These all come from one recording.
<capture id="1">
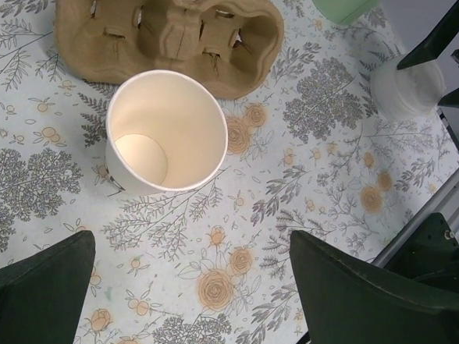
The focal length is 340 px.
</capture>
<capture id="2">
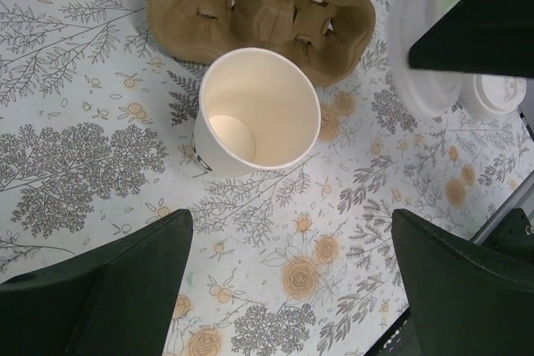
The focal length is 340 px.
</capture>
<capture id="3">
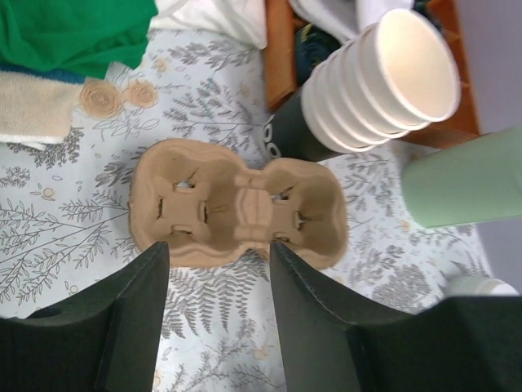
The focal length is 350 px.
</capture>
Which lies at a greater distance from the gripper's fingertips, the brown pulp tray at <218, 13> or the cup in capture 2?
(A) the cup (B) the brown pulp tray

B

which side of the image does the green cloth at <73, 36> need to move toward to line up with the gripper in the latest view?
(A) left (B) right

B

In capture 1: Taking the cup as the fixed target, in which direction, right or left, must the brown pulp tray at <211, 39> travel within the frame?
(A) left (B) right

B

